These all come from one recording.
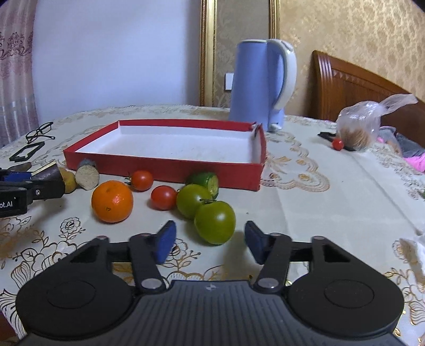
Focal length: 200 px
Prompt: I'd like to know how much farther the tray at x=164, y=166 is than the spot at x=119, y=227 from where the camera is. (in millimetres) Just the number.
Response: 60

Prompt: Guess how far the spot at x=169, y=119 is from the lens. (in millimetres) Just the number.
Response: 404

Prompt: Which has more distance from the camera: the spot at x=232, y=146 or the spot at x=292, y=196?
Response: spot at x=232, y=146

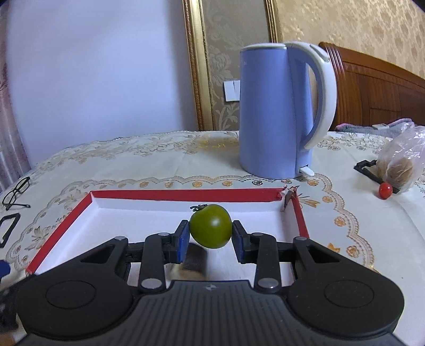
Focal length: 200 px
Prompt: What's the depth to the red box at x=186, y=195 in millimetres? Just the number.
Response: 273

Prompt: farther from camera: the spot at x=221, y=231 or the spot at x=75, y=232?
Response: spot at x=75, y=232

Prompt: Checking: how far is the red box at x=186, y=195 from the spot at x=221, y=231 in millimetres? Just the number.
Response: 148

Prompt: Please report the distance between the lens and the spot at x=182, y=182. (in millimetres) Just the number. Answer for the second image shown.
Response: 361

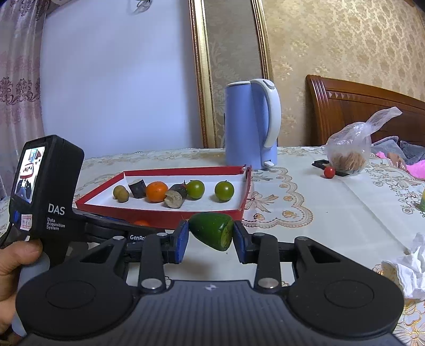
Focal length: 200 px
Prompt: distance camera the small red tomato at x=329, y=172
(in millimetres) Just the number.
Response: 394

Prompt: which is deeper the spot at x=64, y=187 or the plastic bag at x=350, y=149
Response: plastic bag at x=350, y=149

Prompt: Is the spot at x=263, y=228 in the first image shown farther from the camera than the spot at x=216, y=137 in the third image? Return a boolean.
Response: false

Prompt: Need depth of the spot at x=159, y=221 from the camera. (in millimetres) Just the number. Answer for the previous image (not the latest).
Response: 269

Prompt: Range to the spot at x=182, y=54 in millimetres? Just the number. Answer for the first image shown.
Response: 928

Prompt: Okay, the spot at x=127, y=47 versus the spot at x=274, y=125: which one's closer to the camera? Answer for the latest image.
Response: spot at x=274, y=125

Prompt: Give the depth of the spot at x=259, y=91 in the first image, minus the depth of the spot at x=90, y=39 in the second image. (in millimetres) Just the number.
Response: -256

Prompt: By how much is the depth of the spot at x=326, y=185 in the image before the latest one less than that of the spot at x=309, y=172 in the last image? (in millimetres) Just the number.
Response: 145

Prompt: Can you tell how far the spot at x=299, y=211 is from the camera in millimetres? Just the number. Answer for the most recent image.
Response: 291

